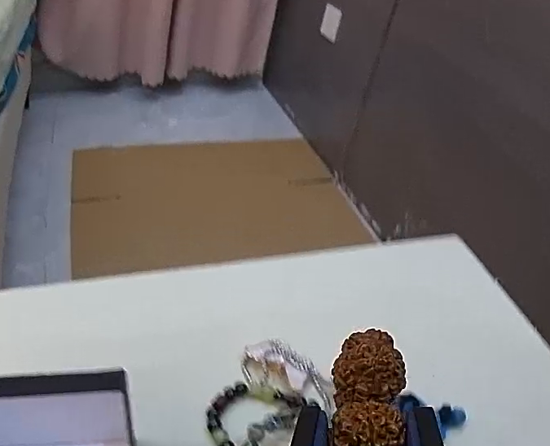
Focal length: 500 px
**Question:** Depth estimate for the point at 142,195, please. Roughly is fine. Reply in plain English.
**Answer:** 114 centimeters or so.

**Question:** Out of the point at 430,401 and the point at 424,438, which is closer in? Reply in plain English.
**Answer:** The point at 424,438.

**Question:** What depth does the camera see the point at 424,435 at? Roughly is fine. Reply in plain English.
**Answer:** It's 10 centimeters away.

**Question:** Is the point at 531,280 at less than 57 centimeters from the camera? (Y/N)
**Answer:** N

**Question:** distance from camera to the point at 426,290? Roughly is fine. Reply in plain English.
**Answer:** Looks like 35 centimeters.

**Question:** Less than 200 centimeters from the camera: is that where the point at 495,229 is? (Y/N)
**Answer:** Y

**Question:** Give an estimate of the distance between the point at 424,435 and the point at 531,280. Roughly is fine. Reply in plain English.
**Answer:** I'd say 73 centimeters.

**Question:** Kindly provide the distance between the point at 424,438 and the point at 495,229. Roughly is fine. Reply in plain English.
**Answer:** The distance is about 78 centimeters.

